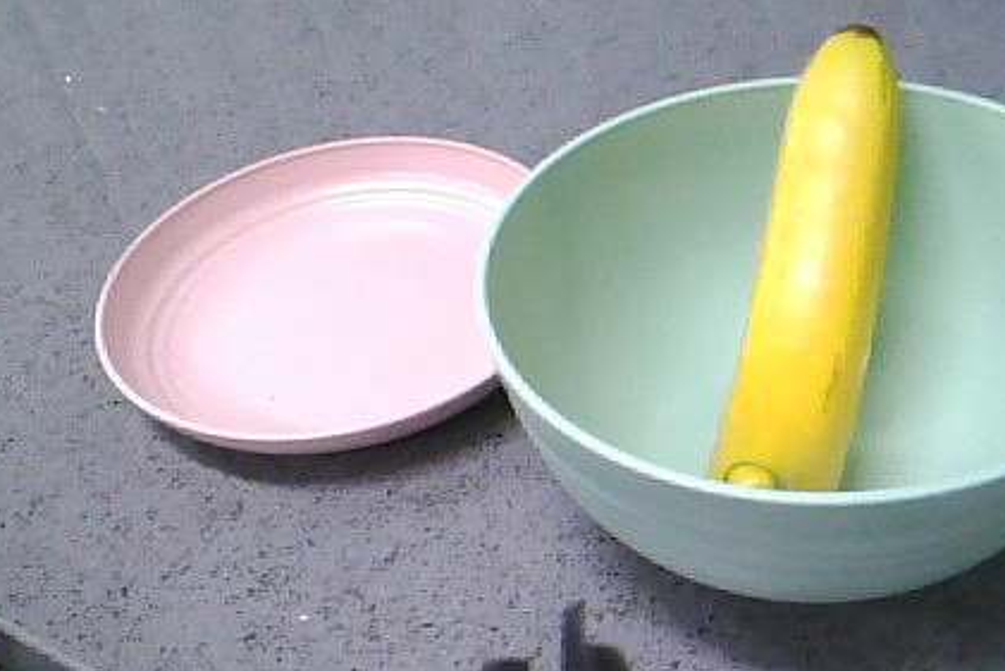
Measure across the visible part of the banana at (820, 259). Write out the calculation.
Physical size ≈ 3.8 cm
Endpoints: (763, 246), (882, 273)
Size in pixels = √((882 − 763)² + (273 − 246)²) = 122 px
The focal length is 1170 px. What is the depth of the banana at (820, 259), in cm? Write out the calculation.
Distance = focal length × physical size / size in pixels = 1170 × 3.8 / 122 = 36.4 cm
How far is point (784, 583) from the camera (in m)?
0.310
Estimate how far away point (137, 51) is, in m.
0.706
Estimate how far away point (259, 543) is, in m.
0.414
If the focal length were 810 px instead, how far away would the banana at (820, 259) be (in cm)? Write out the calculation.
Distance = focal length × physical size / size in pixels = 810 × 3.8 / 122 = 25.2 cm
